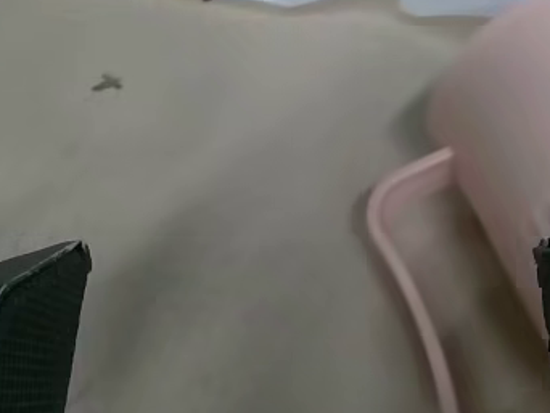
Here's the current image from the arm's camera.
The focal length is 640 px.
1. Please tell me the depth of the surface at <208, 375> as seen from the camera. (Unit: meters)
0.133 meters
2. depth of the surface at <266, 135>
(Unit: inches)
6.9 inches
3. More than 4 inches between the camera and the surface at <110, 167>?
yes
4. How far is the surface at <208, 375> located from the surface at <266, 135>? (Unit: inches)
2.8 inches
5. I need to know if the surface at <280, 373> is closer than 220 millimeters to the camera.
yes
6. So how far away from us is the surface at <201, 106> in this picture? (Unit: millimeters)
179 millimeters
